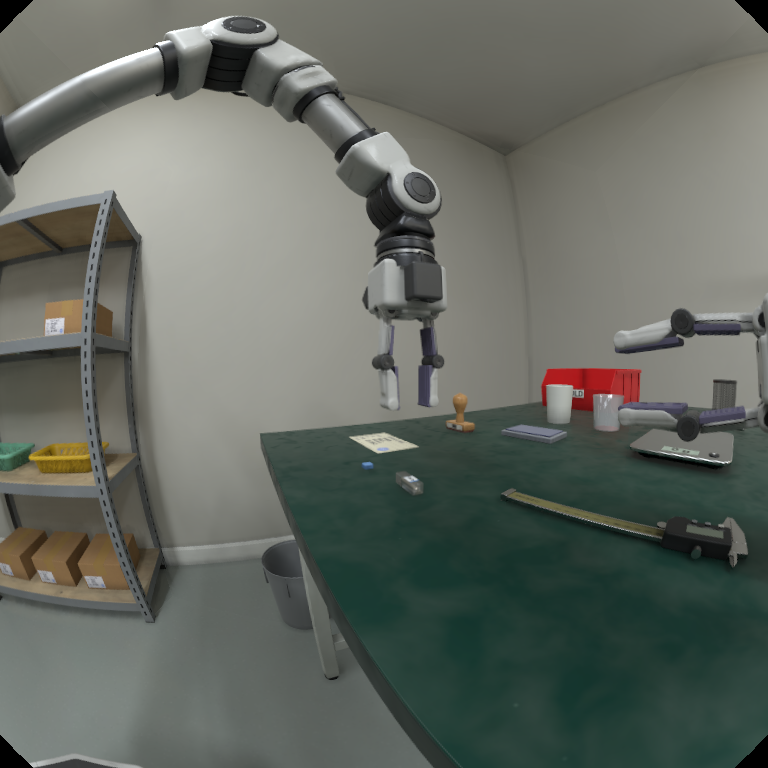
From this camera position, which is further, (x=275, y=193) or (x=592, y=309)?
(x=592, y=309)

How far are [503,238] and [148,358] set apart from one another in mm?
2187

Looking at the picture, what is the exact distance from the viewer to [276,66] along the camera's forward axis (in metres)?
0.20

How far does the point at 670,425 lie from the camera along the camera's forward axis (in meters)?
0.12

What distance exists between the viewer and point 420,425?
0.70 meters

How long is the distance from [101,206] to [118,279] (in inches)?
17.56

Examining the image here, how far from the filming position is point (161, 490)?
3.514 ft

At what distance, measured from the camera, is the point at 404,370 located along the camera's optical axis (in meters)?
1.58

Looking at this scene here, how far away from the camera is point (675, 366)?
3.614ft

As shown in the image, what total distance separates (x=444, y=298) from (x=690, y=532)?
31.1cm

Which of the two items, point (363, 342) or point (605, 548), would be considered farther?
point (363, 342)

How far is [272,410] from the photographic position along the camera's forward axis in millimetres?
1297

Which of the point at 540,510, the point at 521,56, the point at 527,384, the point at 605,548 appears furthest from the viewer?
the point at 527,384

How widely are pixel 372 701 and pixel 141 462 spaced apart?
123.8cm

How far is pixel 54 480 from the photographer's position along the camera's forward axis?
582 millimetres

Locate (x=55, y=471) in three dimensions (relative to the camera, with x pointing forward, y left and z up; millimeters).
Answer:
(630, 1151, -307)

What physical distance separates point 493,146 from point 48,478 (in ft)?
10.43

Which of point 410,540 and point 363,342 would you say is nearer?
point 410,540

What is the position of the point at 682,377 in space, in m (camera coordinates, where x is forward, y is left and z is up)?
(1.067, -1.500, 0.033)

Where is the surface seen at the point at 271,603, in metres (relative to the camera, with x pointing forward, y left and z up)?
(0.952, 0.435, -0.850)

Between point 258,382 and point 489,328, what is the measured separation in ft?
4.47

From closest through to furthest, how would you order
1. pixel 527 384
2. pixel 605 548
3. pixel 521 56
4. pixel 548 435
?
pixel 605 548 → pixel 548 435 → pixel 521 56 → pixel 527 384

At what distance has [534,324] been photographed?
1961 millimetres
